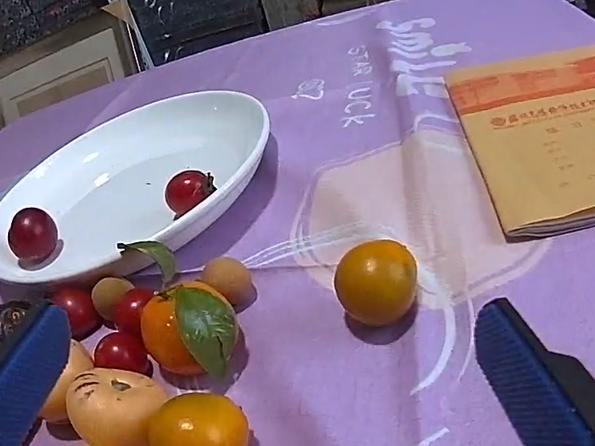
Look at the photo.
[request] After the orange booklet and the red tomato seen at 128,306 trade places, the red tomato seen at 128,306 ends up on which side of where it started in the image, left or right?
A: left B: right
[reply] B: right
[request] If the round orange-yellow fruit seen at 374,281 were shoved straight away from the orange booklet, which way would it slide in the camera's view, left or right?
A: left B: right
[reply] A: left
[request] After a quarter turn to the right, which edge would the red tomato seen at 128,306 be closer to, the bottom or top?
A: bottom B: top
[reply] B: top
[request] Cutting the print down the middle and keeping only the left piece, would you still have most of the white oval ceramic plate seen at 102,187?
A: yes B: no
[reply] A: yes
